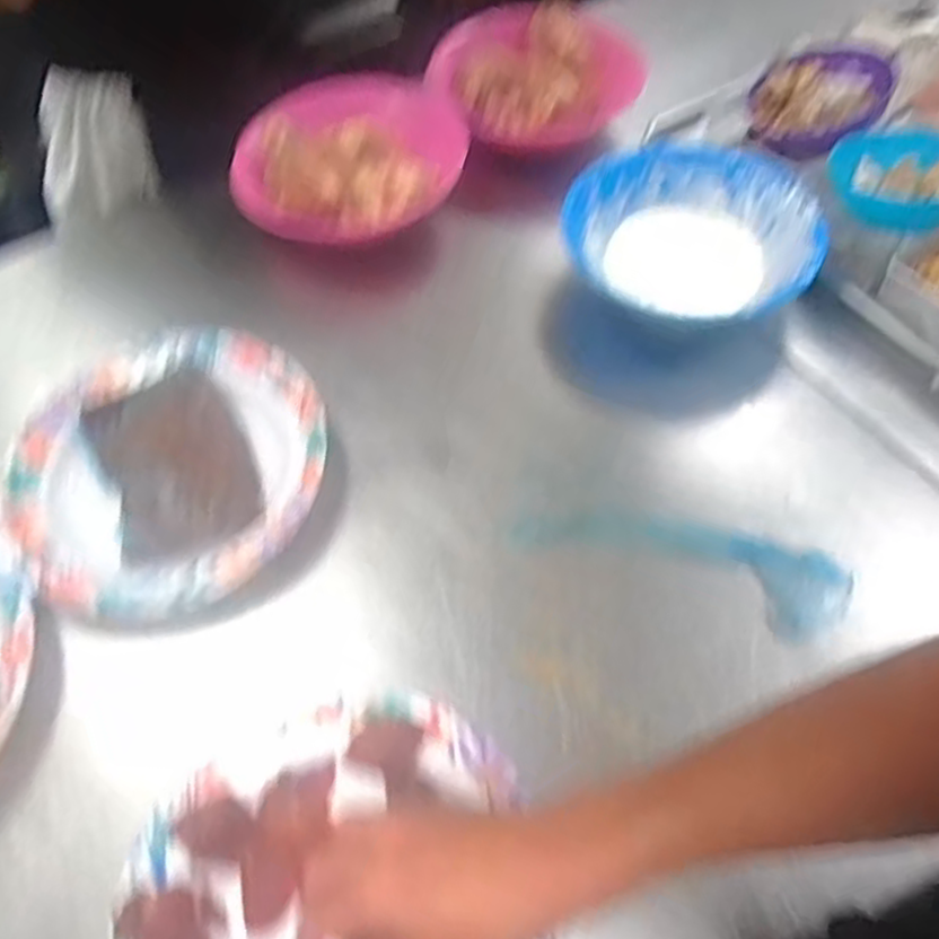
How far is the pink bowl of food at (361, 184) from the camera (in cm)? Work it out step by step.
Edge pixels: (231, 160), (465, 159)
Physical size across the view ~ 22.7 cm
Size in the image = sqrt((465 - 231)**2 + (160 - 159)**2) = 234 px
Focal length ~ 850 px
Distance = focal length * physical size / size in the image = 850 * 22.7 / 234 = 82.5 cm
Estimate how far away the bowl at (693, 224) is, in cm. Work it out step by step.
Edge pixels: (561, 235), (828, 235)
Physical size across the view ~ 23.7 cm
Size in the image = 828 - 561 = 267 px
Distance = focal length * physical size / size in the image = 850 * 23.7 / 267 = 75.4 cm
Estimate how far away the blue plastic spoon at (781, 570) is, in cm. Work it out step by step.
Edge pixels: (528, 520), (832, 629)
Physical size across the view ~ 23.3 cm
Size in the image = sqrt((832 - 528)**2 + (629 - 520)**2) = 323 px
Distance = focal length * physical size / size in the image = 850 * 23.3 / 323 = 61.3 cm
